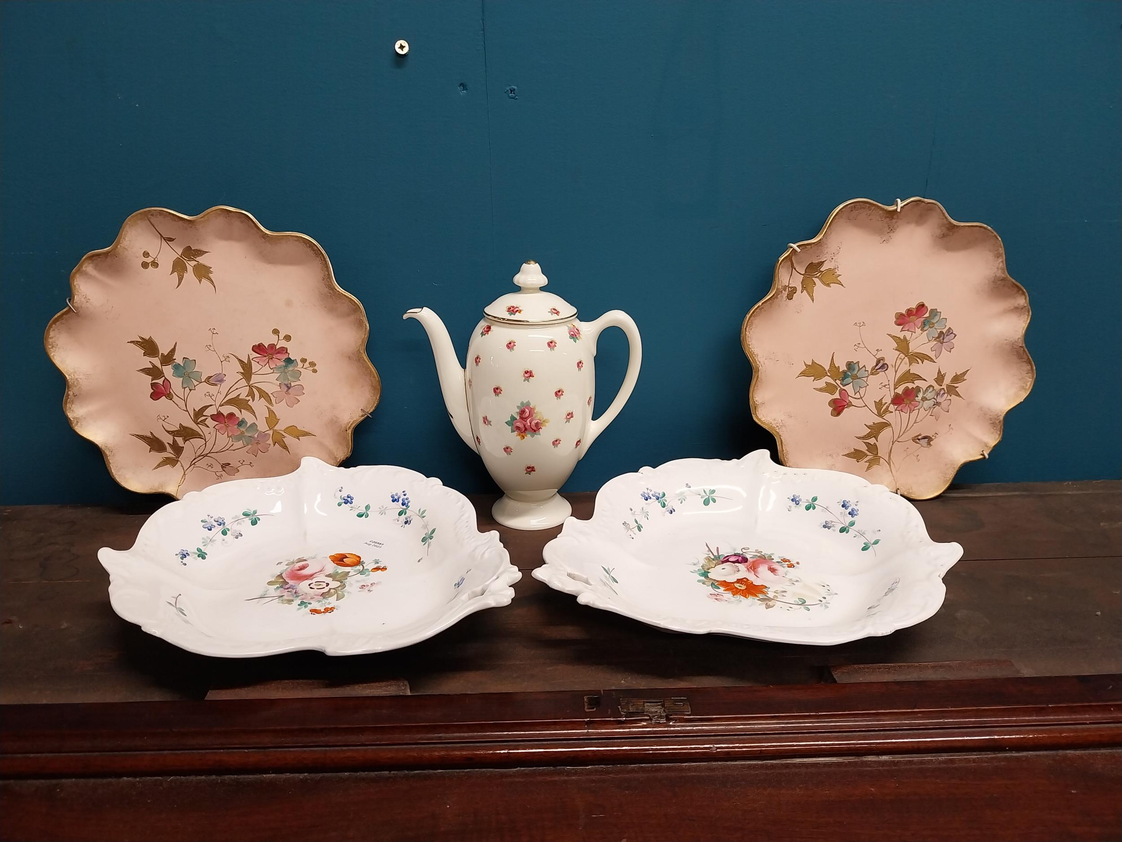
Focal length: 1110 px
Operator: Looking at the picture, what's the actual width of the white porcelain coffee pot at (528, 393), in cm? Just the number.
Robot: 18.0
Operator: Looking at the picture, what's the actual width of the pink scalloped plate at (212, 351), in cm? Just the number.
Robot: 24.1
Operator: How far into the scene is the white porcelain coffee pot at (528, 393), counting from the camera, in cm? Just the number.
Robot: 74.4
